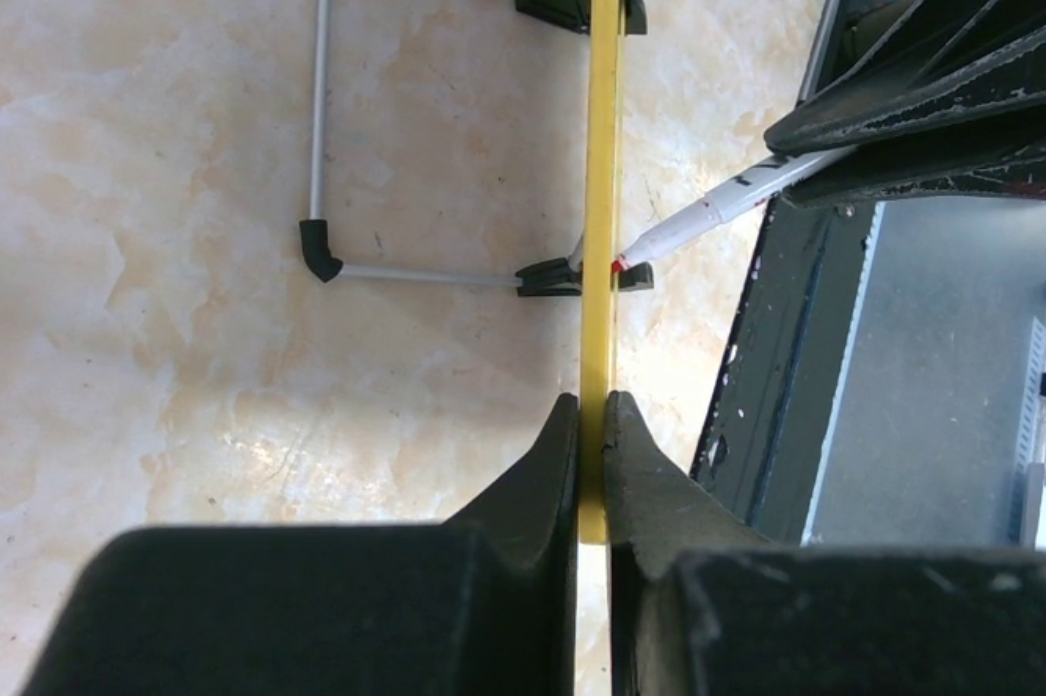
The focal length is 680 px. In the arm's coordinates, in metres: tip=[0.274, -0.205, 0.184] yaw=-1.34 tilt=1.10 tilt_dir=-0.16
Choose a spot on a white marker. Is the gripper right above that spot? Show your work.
White marker: at (748, 188)
Spot straight below the gripper: (353, 400)
Gap right in the picture ≈ 0.046 m
Gap up in the picture ≈ 0.057 m
Picture right, in the arm's axes = (cos(yaw), sin(yaw)) = (cos(-1.34), sin(-1.34)) = (0.229, -0.973)
Picture up, in the arm's axes = (-sin(yaw), cos(yaw)) = (0.973, 0.229)
Move = gap right * picture right + gap up * picture up = 0.046 * (0.229, -0.973) + 0.057 * (0.973, 0.229) = (0.066, -0.032) m
New position = tip + move = (0.274, -0.205) + (0.066, -0.032) = (0.340, -0.237) m
Distance to move = sqrt(0.066^2 + (-0.032)^2) = 0.073 m
Lined up (within 0.02 m)? 0.073 >= 0.02, so no
